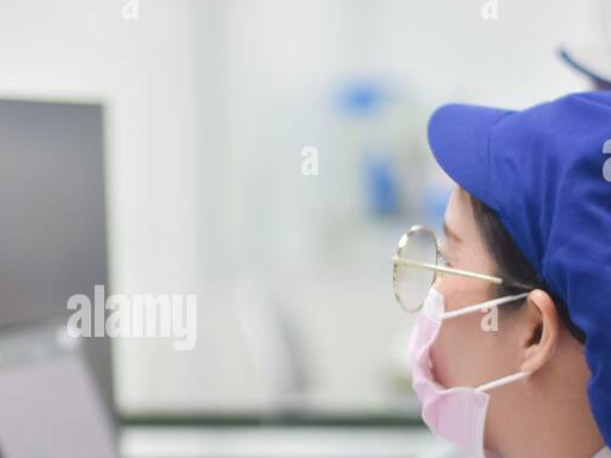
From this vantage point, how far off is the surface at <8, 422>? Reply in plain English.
Roughly 2.16m from the viewpoint.

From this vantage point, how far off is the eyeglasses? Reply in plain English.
Roughly 1.78m from the viewpoint.

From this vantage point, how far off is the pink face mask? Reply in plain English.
Roughly 1.78m from the viewpoint.

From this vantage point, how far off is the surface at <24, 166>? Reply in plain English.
Roughly 2.37m from the viewpoint.

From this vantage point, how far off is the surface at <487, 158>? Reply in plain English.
Roughly 1.72m from the viewpoint.

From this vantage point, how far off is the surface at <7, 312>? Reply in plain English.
Roughly 2.33m from the viewpoint.

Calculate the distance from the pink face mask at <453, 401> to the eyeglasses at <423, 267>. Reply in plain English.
About 0.10m.

